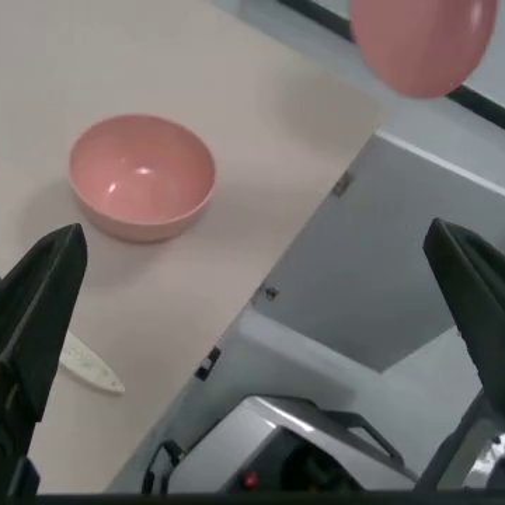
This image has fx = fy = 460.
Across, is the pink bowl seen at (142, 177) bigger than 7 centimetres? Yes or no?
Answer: Yes.
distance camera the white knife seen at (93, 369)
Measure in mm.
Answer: 370 millimetres from the camera.
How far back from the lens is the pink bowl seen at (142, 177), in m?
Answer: Depth: 0.490 metres.
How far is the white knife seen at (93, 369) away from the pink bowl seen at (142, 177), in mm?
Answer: Just about 215 millimetres.
